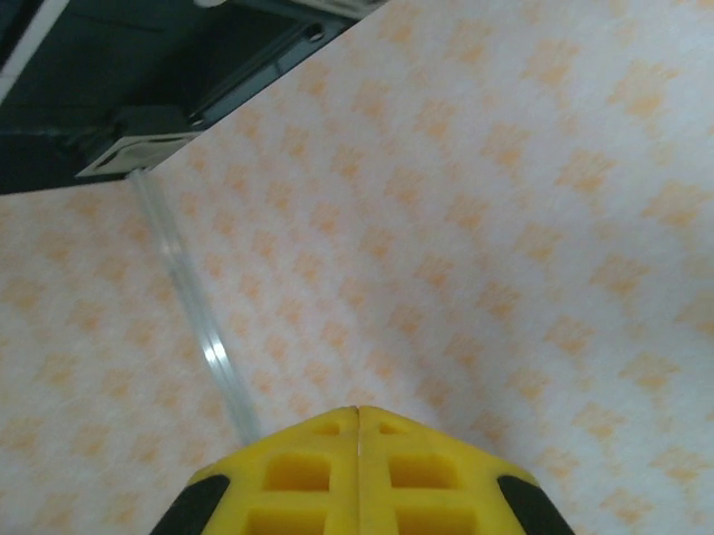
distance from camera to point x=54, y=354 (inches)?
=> Approximately 26.3 inches.
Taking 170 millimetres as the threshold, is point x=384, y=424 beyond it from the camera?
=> No.
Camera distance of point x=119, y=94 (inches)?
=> I'd estimate 136.2 inches.
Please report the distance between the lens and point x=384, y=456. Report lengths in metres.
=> 0.069 metres, roughly.
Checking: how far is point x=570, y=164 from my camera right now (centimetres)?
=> 48.8 centimetres or so.
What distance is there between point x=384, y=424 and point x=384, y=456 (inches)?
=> Around 0.5 inches.
